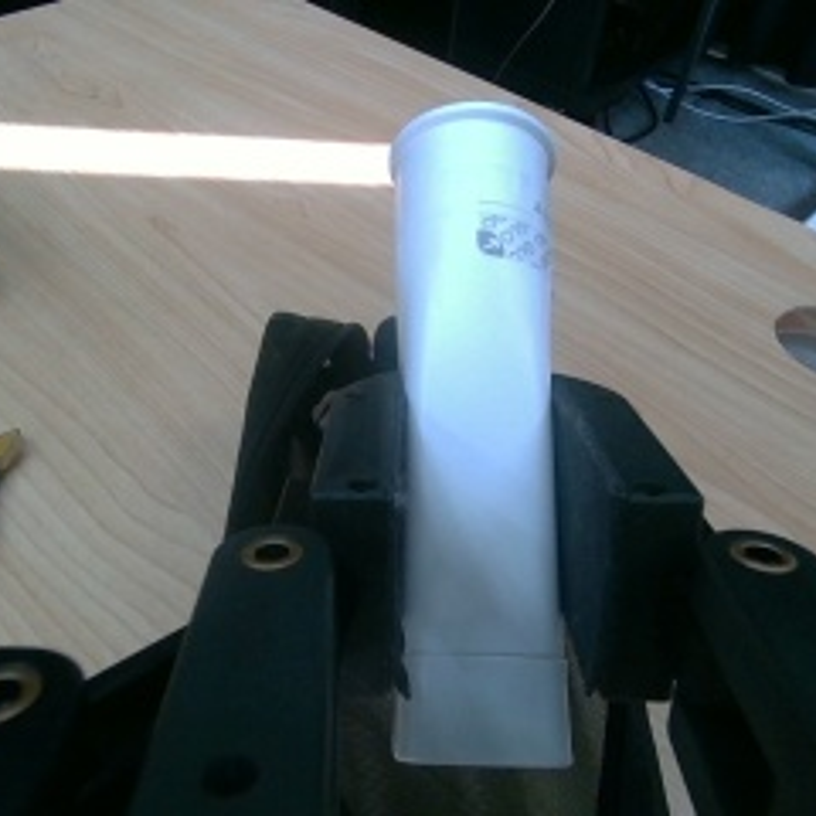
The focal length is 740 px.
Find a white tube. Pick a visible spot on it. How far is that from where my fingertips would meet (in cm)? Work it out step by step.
Where the fingertips would meet: pixel (458, 450), depth ≈ 11.2 cm
White tube: pixel (474, 154), depth ≈ 11.7 cm
Forward = object depth - fingertip depth = 11.7 - 11.2 = 0.5 cm
Right of the fingertips ≈ 0.3 cm
Down from the fingertips ≈ -4.6 cm
Distance = √(forward² + right² + down²) = √(0.5² + 0.3² + (-4.6)²) = 4.6 cm
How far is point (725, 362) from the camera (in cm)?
32.1
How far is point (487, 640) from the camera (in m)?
0.09
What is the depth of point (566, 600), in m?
0.09
